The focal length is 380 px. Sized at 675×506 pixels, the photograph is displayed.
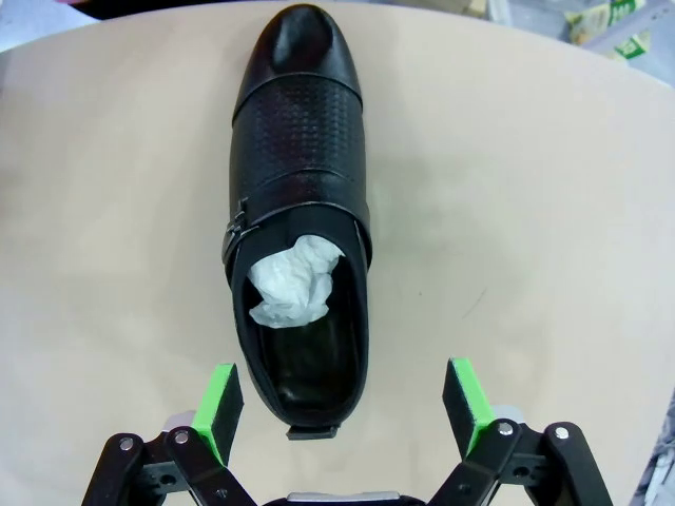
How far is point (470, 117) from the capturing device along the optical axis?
263 millimetres

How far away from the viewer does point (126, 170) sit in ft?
0.85

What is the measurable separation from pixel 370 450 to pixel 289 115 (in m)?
0.26

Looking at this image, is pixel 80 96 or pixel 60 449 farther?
pixel 60 449

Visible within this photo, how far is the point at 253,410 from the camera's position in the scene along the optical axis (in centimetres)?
28.1

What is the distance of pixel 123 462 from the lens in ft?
0.26

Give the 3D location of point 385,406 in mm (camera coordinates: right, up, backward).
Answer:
(37, -113, -283)

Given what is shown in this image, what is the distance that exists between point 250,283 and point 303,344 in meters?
0.04

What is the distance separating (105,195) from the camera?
0.26 meters

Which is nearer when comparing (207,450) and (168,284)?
(207,450)

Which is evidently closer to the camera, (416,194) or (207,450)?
(207,450)

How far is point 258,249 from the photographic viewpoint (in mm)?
184

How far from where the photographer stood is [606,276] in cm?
27.9

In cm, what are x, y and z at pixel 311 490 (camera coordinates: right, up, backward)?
(-2.2, -19.8, -29.0)

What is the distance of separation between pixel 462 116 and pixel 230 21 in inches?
7.62

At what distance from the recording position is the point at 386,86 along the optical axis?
25.9cm

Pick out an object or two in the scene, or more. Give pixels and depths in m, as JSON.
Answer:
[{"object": "glossy black shoe", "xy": [300, 211], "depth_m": 0.177}, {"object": "tan table", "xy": [527, 211], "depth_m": 0.271}]

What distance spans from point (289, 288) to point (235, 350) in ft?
0.35
